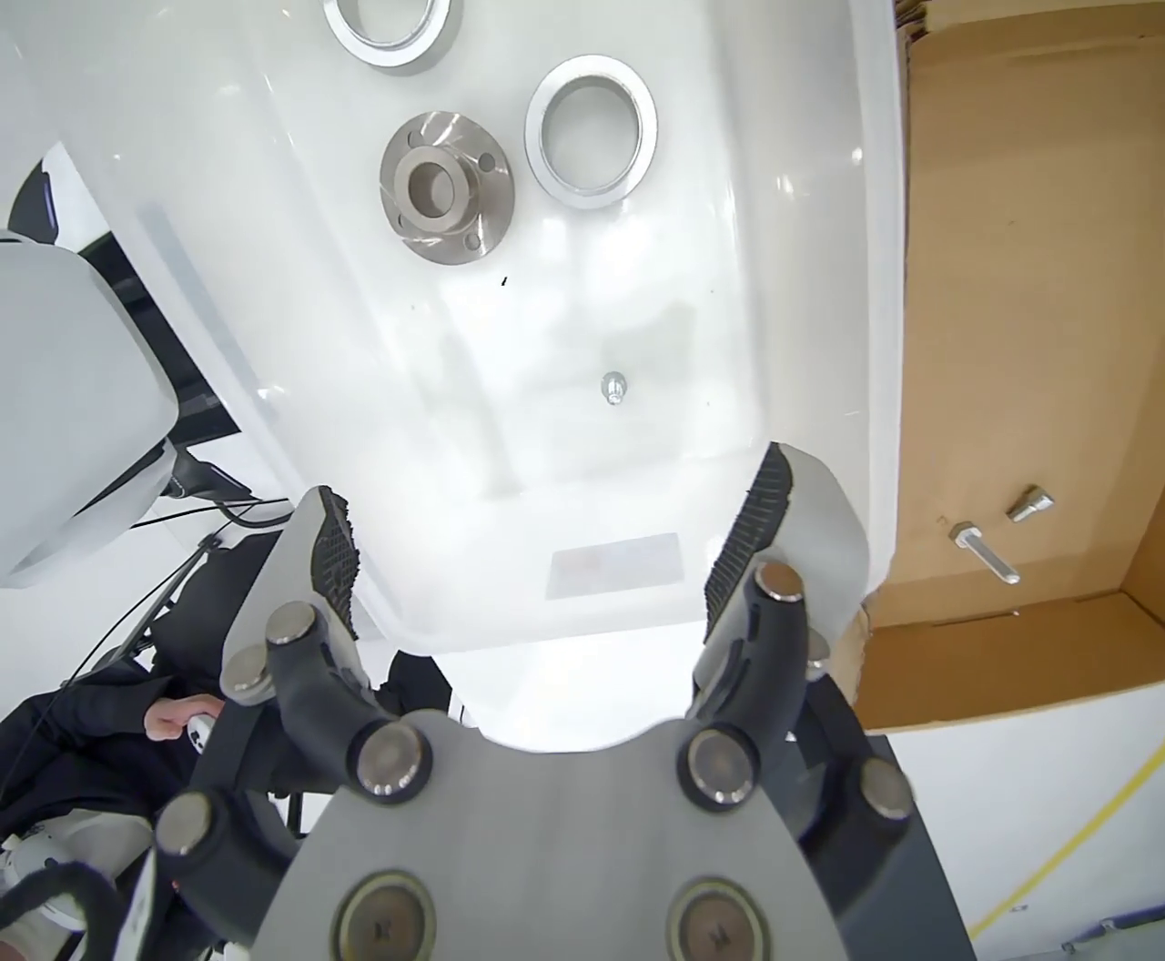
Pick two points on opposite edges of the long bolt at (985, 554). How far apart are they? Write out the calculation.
Actual size ≈ 4.3 cm
Edge pixels: (955, 524), (1015, 585)
Size in pixels = √((1015 − 955)² + (585 − 524)²) = 86 px
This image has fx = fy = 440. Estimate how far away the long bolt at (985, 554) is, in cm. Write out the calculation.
Depth = focal length × actual size ÷ size in pixels = 440 × 4.3 ÷ 86 = 22.0 cm
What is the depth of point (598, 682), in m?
0.349
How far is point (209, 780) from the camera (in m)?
0.067
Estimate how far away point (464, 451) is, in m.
0.252
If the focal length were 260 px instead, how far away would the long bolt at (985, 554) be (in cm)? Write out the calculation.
Depth = focal length × actual size ÷ size in pixels = 260 × 4.3 ÷ 86 = 13.0 cm
